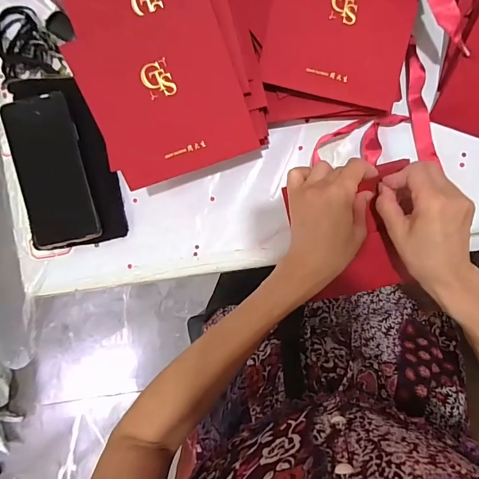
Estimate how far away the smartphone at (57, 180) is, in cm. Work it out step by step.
Edges: (29, 97), (67, 246)
True size across the line of sight: about 17.4 cm
Size in pixels = sqrt((67 - 29)^2 + (246 - 97)^2) = 154 px
Focal length: about 360 px
Depth = focal length * true size / size in pixels = 360 * 17.4 / 154 = 40.7 cm
